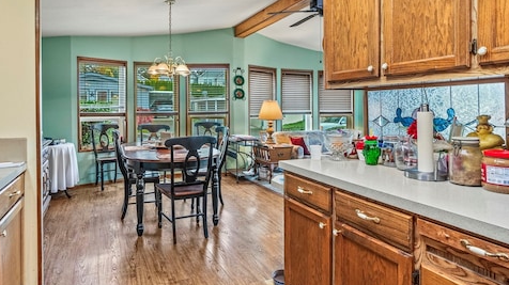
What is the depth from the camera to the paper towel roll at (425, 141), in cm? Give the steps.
Edges: (424, 110), (425, 173)
True size across the line of sight ≈ 29.9 cm
Size in the image = √((425 - 424)² + (173 - 110)²) = 63 px
Focal length ≈ 360 px
Distance from the camera = focal length · true size / size in the image = 360 · 29.9 / 63 = 170.9 cm
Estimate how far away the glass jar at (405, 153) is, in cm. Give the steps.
Edges: (405, 136), (405, 170)
True size across the line of sight ≈ 17.8 cm
Size in the image = 170 - 136 = 34 px
Distance from the camera = focal length · true size / size in the image = 360 · 17.8 / 34 = 188.5 cm
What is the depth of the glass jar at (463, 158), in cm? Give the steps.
Edges: (466, 136), (464, 185)
True size across the line of sight ≈ 21.0 cm
Size in the image = √((466 - 464)² + (185 - 136)²) = 49 px
Distance from the camera = focal length · true size / size in the image = 360 · 21.0 / 49 = 154.3 cm
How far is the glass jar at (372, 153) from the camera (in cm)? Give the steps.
Edges: (373, 138), (372, 165)
True size across the line of sight ≈ 15.9 cm
Size in the image = √((373 - 372)² + (165 - 138)²) = 27 px
Distance from the camera = focal length · true size / size in the image = 360 · 15.9 / 27 = 212.0 cm
